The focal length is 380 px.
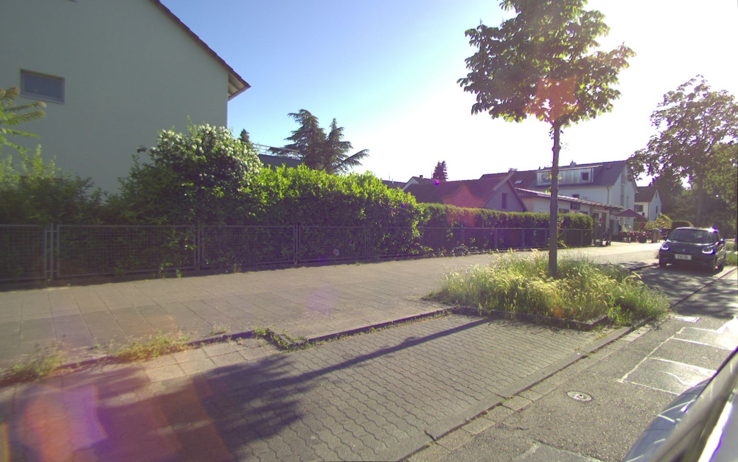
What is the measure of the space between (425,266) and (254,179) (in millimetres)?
5127

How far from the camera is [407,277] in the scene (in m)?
8.84

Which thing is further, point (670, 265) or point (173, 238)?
point (670, 265)

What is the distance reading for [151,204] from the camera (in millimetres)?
8052

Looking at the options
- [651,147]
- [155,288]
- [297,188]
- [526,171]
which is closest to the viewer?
[155,288]

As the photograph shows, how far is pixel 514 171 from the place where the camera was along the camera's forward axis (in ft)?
204

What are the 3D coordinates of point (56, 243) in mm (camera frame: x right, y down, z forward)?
(-5573, 288, 6915)

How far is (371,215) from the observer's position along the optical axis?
472 inches

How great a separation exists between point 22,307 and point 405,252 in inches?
387

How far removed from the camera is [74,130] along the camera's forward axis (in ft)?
35.2

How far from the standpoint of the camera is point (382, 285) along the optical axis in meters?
7.67

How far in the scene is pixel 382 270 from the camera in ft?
31.9

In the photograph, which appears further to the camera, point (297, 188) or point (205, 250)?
point (297, 188)

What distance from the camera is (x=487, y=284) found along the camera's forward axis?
269 inches

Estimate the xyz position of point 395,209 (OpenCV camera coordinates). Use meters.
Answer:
(1.03, -0.53, 12.52)

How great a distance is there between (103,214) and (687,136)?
958 inches

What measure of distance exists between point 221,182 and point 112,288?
311cm

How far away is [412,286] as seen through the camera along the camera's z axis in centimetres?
777

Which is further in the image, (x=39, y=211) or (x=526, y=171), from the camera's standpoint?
(x=526, y=171)

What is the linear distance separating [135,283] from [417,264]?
7.27 metres

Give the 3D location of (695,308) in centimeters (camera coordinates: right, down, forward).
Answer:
(651, 155, 748)

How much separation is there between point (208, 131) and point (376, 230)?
18.3 ft

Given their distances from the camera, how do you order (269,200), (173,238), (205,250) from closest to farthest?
(173,238) → (205,250) → (269,200)
